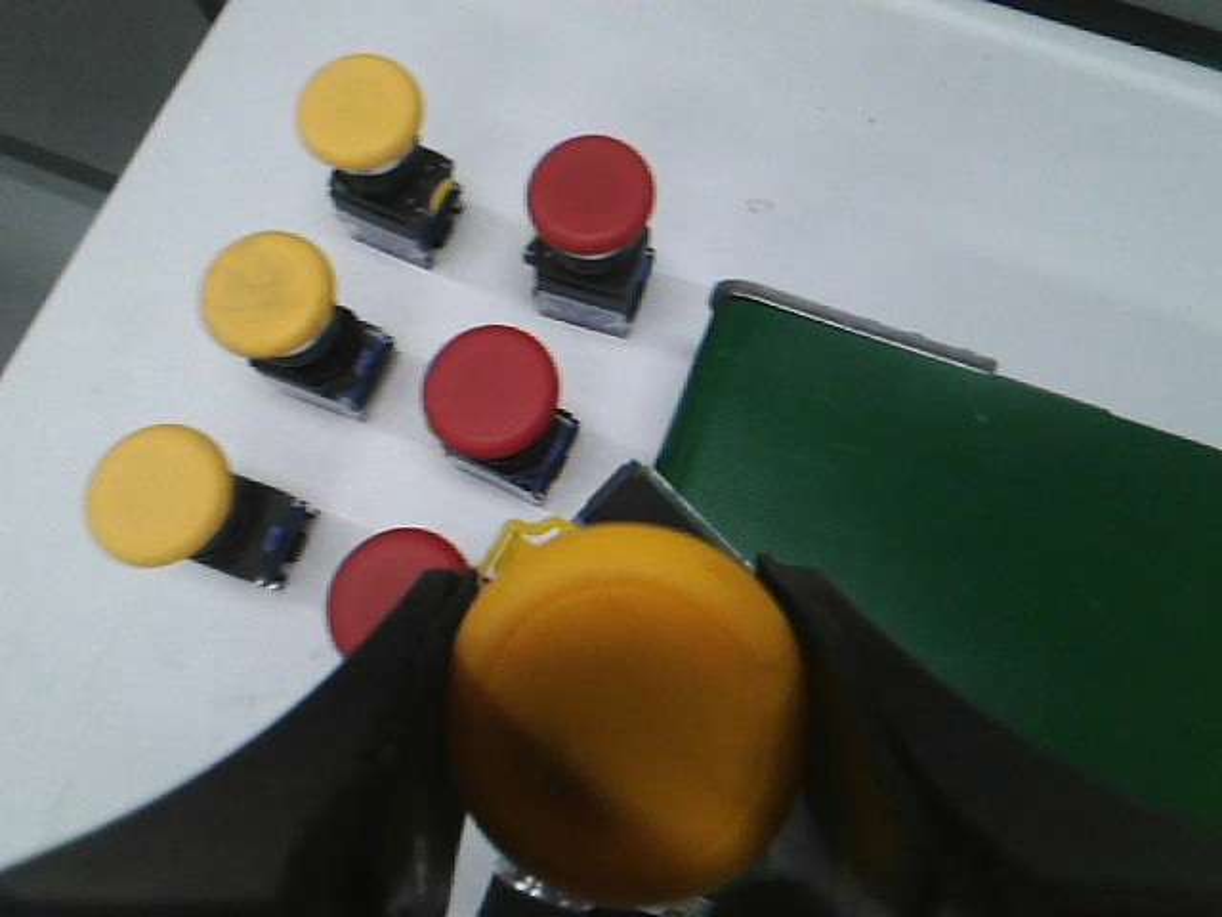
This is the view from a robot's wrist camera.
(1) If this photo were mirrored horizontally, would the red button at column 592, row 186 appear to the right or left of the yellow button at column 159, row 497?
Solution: left
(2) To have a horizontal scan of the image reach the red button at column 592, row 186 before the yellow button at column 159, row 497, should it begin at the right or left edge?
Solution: right
